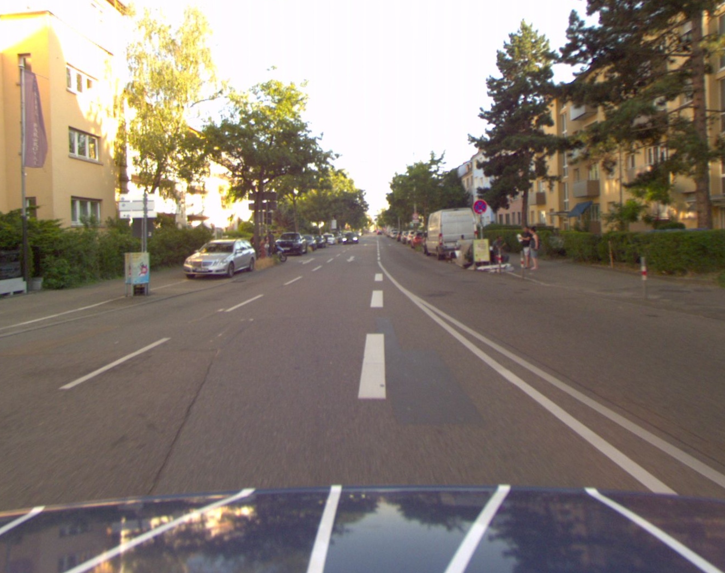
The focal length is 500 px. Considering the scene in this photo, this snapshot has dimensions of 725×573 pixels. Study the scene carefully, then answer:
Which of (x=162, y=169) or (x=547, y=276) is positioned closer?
(x=547, y=276)

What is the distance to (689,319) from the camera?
9.52 m

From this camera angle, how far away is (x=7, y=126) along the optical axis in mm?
18783

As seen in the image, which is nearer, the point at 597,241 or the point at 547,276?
the point at 547,276

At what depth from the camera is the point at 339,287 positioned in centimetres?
1502

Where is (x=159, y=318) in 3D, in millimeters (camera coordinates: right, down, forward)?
(-4467, 683, 10759)

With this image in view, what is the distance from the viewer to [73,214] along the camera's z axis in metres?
21.3

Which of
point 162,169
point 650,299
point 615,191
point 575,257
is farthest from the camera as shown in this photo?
point 615,191

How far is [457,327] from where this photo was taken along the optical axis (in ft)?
28.4

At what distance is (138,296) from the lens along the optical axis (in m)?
14.2

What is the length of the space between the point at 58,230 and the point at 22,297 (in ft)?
12.8

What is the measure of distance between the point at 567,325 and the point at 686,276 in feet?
21.7

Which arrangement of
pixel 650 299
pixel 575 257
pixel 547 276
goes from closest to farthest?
pixel 650 299, pixel 547 276, pixel 575 257

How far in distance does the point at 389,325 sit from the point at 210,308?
5226mm

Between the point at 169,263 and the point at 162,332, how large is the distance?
17.0m

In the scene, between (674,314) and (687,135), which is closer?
(674,314)

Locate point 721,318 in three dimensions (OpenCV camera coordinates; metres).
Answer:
(6.39, 0.52, 9.34)

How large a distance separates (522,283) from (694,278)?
14.2ft

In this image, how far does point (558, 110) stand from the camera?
131ft

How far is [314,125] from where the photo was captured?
81.3 ft

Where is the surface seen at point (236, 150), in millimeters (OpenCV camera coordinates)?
(-5302, -5718, 20085)

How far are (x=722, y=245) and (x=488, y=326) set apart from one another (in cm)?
842

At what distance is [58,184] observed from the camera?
19.3m
